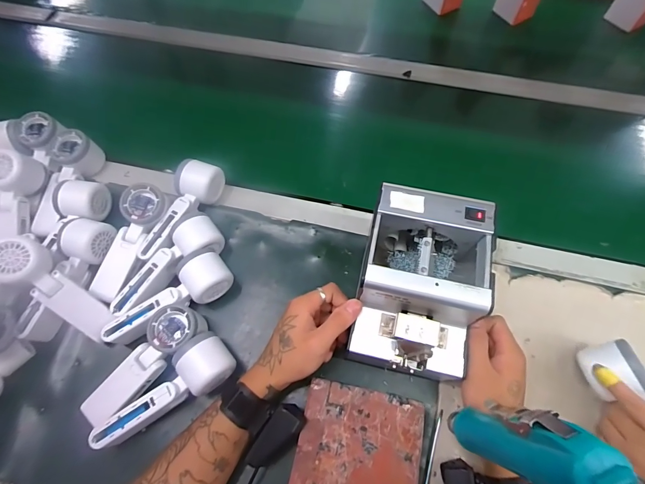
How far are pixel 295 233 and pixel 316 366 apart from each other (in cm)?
20.1

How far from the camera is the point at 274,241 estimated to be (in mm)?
513

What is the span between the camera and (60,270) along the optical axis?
1.503ft

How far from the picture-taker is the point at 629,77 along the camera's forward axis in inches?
32.79

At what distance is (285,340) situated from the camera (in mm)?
390

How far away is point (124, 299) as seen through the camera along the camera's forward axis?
1.476 ft

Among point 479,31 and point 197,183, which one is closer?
point 197,183

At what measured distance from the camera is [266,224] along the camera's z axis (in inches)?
20.78

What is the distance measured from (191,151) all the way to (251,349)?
76.9cm

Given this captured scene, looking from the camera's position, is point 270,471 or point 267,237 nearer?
point 270,471

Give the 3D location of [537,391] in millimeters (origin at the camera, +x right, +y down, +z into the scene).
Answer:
(260, 181, 432)

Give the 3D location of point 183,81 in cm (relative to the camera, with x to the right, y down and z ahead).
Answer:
(-40.2, -46.4, 103.3)

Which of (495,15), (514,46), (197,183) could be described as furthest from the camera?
(514,46)

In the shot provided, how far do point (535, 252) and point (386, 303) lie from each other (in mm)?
259

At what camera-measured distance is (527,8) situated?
0.709m

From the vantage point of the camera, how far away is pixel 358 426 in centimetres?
38.7

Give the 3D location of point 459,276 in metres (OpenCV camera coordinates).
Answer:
(0.165, 0.041, 0.430)

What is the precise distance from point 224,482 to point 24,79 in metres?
1.246

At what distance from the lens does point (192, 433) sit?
0.370 metres

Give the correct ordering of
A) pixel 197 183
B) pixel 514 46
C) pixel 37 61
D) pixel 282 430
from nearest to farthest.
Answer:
pixel 282 430 < pixel 197 183 < pixel 514 46 < pixel 37 61

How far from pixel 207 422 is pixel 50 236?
1.072 ft

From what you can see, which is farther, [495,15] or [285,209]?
[495,15]

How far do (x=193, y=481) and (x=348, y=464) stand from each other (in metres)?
0.155
